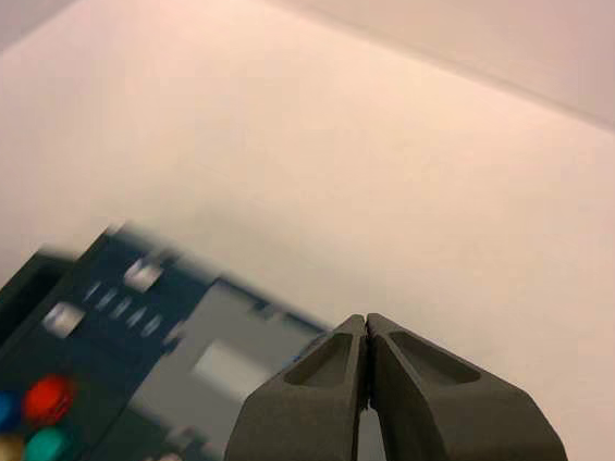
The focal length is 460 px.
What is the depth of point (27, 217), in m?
0.50
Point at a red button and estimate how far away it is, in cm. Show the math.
Location: (48, 399)
Edges: (33, 384), (63, 415)
Size in pixels = √((63 − 33)² + (415 − 384)²) = 43 px
Physical size ≈ 3.1 cm
Distance = focal length × physical size ÷ size in pixels = 460 × 3.1 ÷ 43 = 33.2 cm
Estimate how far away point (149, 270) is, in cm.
35.4
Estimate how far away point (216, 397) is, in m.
0.32
